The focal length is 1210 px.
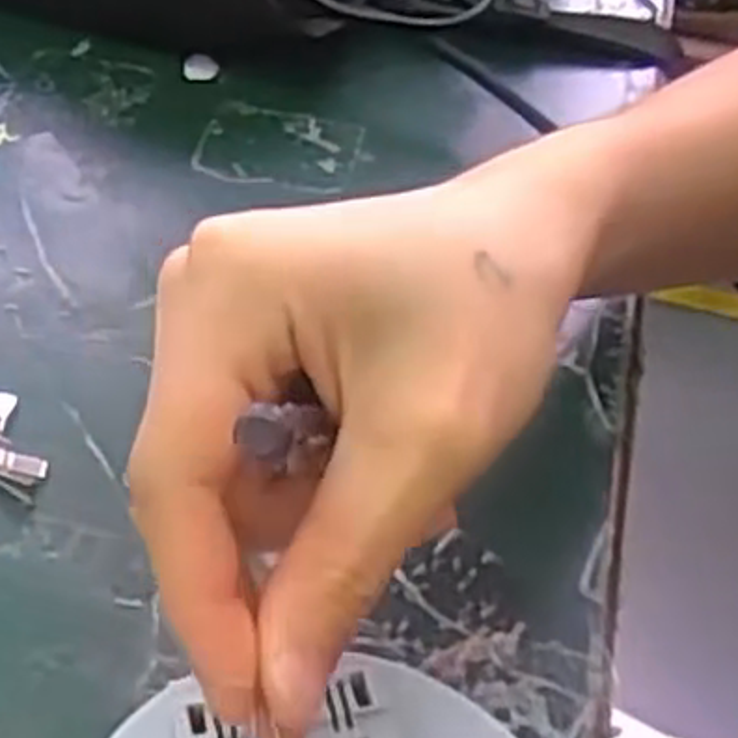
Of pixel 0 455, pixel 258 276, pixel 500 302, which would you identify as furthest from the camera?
pixel 0 455

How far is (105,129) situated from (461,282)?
0.236 m

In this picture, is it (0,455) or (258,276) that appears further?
(0,455)

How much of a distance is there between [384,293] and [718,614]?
36.74 inches

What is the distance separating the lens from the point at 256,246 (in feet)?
0.712

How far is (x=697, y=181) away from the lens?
318 millimetres

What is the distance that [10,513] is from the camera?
1.027ft

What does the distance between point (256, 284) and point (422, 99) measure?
263mm

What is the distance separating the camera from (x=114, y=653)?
29.2 cm

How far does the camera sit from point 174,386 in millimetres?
214

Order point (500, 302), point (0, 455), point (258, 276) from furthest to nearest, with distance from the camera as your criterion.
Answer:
point (0, 455)
point (500, 302)
point (258, 276)

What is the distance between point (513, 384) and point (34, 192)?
22.2 cm

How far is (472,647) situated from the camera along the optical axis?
30.2cm

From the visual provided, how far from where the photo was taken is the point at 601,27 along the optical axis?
48.6cm

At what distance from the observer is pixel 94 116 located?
436 millimetres

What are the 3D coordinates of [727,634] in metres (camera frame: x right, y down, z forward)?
(0.282, 0.208, 1.089)

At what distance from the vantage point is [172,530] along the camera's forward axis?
0.697 feet

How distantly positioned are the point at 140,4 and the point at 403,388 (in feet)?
0.931

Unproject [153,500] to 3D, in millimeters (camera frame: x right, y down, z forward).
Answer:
(-38, 23, 213)

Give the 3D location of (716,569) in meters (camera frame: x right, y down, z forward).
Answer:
(0.278, 0.158, 1.098)

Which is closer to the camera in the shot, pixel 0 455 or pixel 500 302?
pixel 500 302
